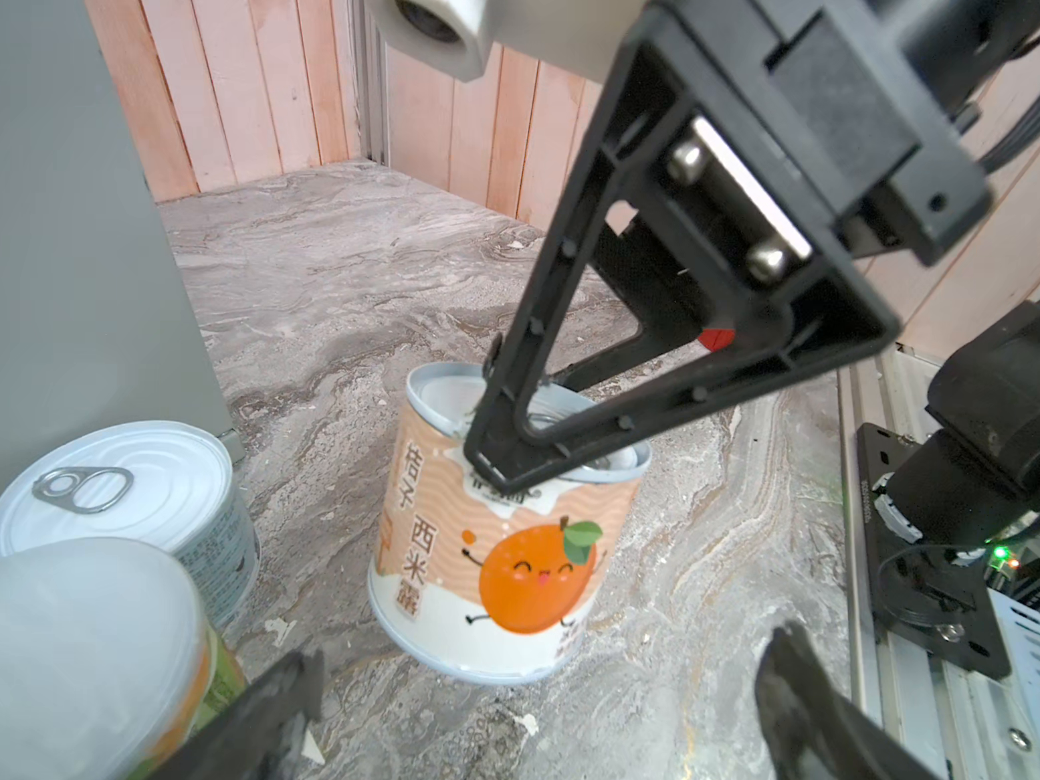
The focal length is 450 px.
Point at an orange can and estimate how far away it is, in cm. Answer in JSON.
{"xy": [500, 557], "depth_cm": 11.1}
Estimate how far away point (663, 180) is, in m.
0.080
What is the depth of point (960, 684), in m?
0.253
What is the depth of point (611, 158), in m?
0.077
